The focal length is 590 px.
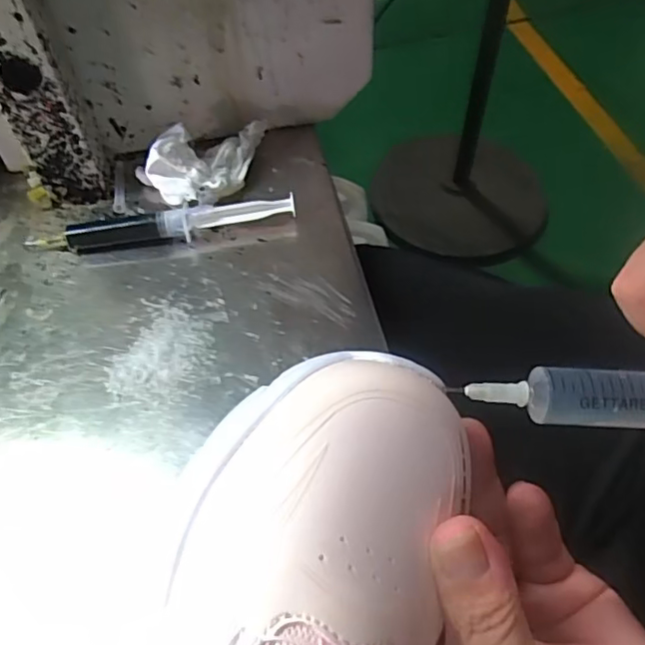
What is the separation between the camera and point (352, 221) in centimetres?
99.7

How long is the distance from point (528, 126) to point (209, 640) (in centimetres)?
144.0

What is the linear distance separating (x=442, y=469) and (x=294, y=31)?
314 mm

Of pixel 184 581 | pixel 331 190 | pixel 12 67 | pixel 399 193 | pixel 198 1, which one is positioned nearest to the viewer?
pixel 184 581

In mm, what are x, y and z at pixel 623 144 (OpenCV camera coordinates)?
(723, -428, 1405)

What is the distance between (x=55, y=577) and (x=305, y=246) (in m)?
0.225

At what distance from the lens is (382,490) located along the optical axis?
0.511 ft

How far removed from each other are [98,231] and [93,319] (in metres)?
0.061

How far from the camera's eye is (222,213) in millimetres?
374

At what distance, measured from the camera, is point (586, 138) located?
1.388 metres

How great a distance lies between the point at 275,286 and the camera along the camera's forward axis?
1.168 feet

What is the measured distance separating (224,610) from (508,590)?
78 mm

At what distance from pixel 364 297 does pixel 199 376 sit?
0.108 metres

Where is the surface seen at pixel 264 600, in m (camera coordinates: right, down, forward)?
(-0.014, 0.065, 0.138)

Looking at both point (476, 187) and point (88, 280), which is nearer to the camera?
point (88, 280)

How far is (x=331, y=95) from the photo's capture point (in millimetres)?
422

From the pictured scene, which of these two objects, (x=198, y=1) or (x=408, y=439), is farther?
(x=198, y=1)

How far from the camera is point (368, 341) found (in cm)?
33.3

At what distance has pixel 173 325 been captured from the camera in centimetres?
34.1

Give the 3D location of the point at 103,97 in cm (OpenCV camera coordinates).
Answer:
(-14.4, -14.8, 38.6)

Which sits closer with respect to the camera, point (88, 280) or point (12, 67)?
point (12, 67)

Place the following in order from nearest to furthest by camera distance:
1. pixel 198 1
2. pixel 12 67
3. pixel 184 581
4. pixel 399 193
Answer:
pixel 184 581
pixel 12 67
pixel 198 1
pixel 399 193

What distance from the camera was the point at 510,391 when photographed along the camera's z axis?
0.570ft
